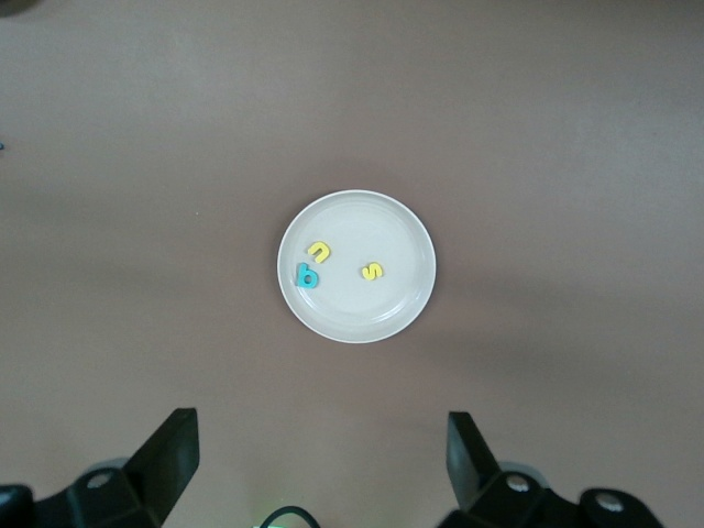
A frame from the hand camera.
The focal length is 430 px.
Grasp planning: width of the beige plate at 363,314 in centimeters? Digits only.
Answer: 20.0
Camera distance of the beige plate at 363,314 in centimeters? Digits only.
Answer: 56.8
